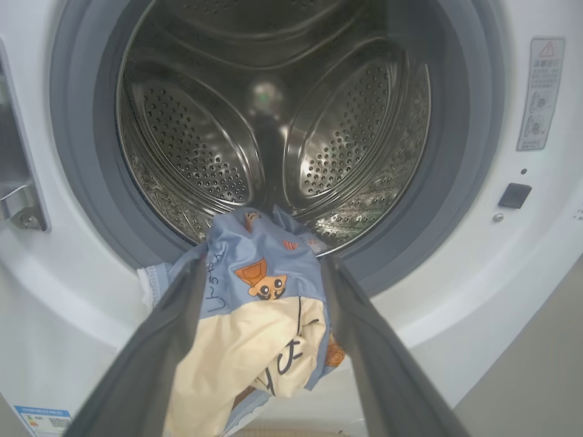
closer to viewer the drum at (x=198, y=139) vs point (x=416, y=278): Point (x=416, y=278).
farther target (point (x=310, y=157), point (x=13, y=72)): Point (x=310, y=157).
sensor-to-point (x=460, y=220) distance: 10 inches.
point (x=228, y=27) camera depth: 16 inches.
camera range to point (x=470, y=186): 9 inches.
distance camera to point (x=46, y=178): 8 inches.
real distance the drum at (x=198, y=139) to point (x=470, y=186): 16 inches.
